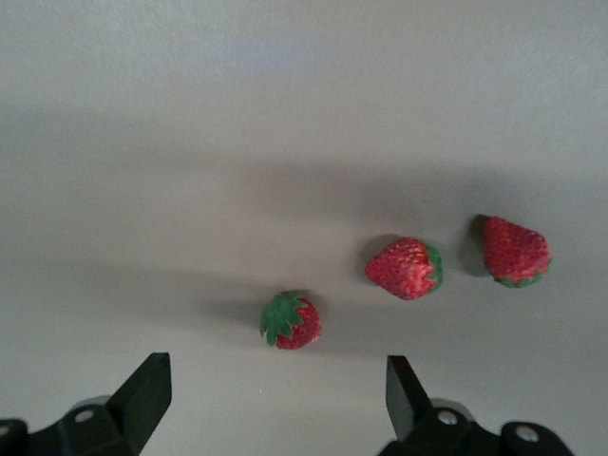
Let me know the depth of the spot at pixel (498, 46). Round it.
Looks like 7 in.
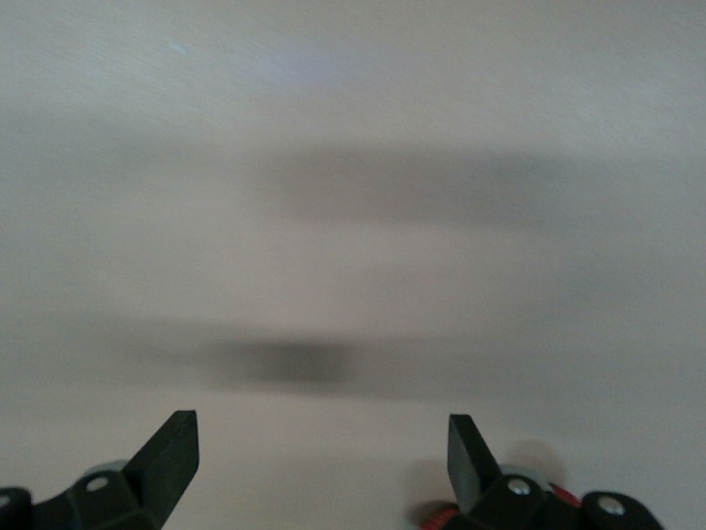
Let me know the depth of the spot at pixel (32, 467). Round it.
Looks like 9 in.
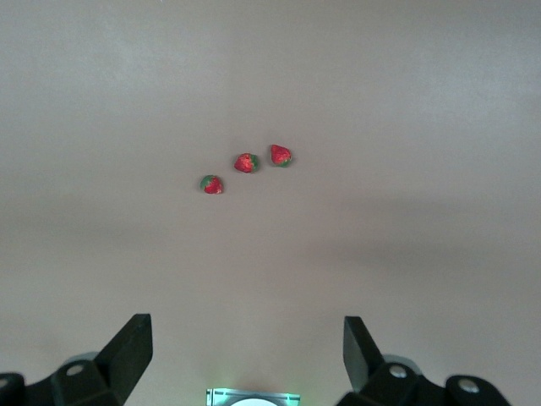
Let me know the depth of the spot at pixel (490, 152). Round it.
Looks like 21 in.
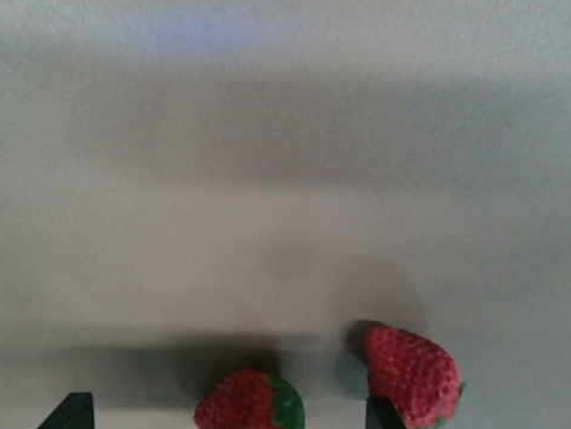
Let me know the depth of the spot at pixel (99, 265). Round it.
Looks like 6 in.
